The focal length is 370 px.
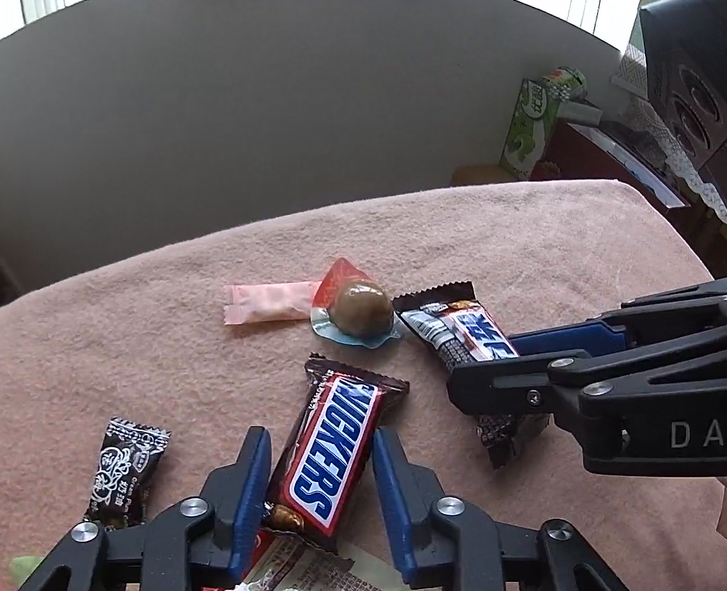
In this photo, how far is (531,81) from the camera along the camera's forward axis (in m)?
0.66

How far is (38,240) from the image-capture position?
1.520 feet

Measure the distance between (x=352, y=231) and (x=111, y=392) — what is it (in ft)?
0.49

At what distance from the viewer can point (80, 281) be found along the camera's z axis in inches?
6.43

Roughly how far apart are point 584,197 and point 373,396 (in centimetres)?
28.5

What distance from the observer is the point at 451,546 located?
0.06 m

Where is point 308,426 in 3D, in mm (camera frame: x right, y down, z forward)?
(-17, 41, 111)

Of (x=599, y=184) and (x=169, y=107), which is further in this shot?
(x=169, y=107)

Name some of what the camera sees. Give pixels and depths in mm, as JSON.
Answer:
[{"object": "pink cloth", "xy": [540, 230], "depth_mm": 235}]

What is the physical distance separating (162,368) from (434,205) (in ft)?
0.61

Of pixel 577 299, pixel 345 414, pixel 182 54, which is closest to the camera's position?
pixel 345 414

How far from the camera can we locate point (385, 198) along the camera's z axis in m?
0.23

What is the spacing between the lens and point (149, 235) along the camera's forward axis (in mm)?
585

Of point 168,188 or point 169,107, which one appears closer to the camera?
point 169,107

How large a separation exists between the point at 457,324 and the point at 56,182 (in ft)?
2.06

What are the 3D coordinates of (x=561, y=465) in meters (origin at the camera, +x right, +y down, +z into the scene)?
(0.086, 0.068, 0.128)

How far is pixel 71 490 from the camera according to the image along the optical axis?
9.5cm

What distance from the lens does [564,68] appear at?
626 mm
